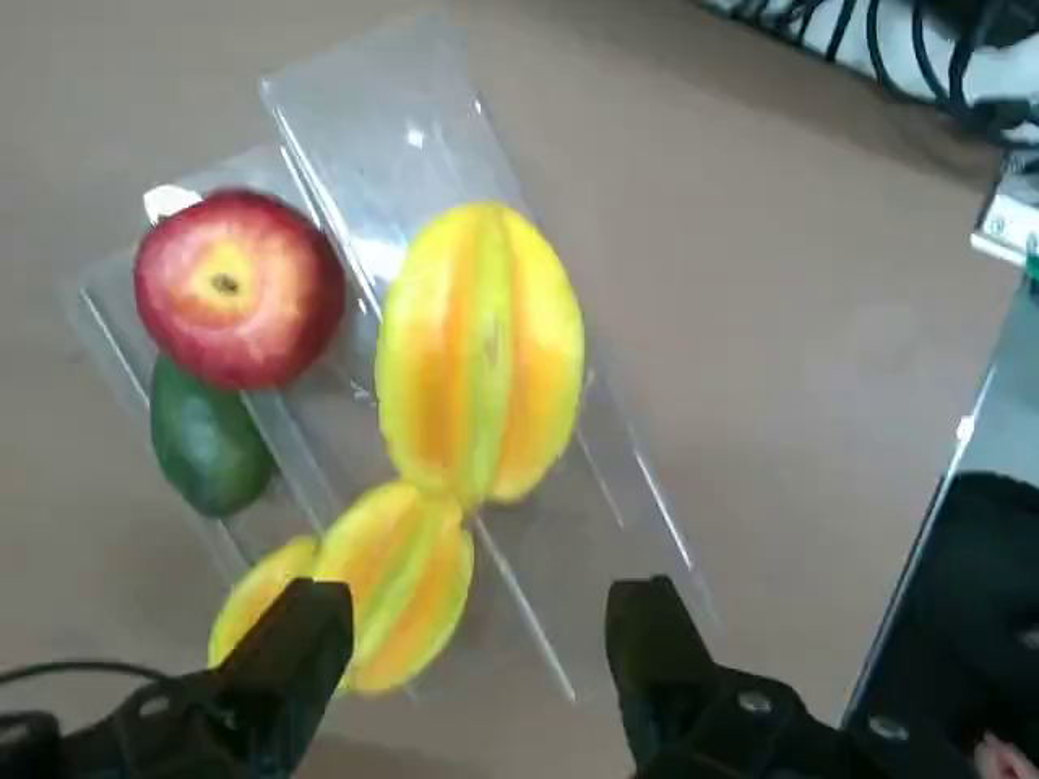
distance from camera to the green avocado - 12.3 inches
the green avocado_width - 2.0 inches
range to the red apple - 9.2 inches
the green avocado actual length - 3.5 inches
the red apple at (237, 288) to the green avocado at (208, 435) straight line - 4.4 inches
